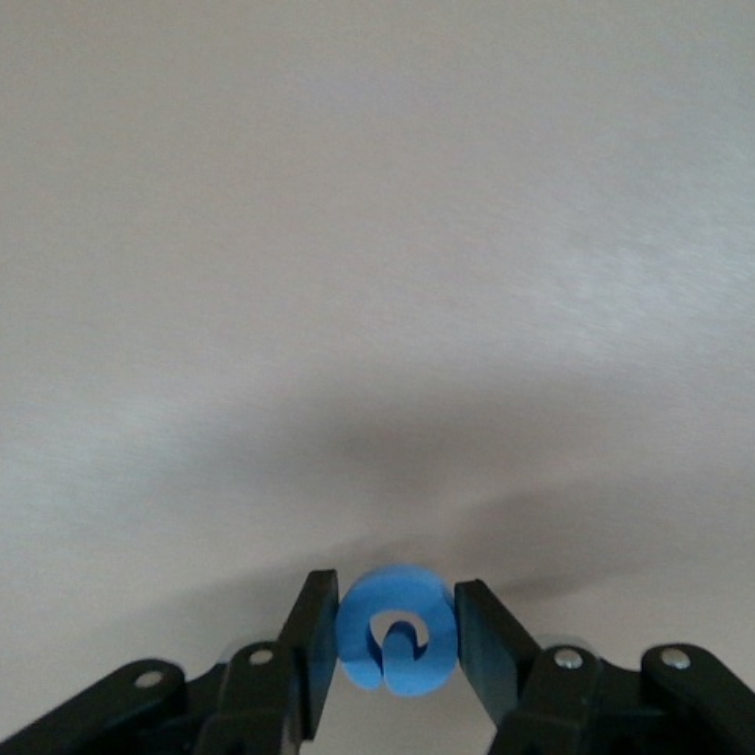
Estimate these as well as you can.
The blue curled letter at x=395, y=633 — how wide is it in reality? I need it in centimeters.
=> Roughly 2.9 centimeters.
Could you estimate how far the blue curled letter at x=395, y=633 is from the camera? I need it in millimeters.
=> Roughly 144 millimeters.
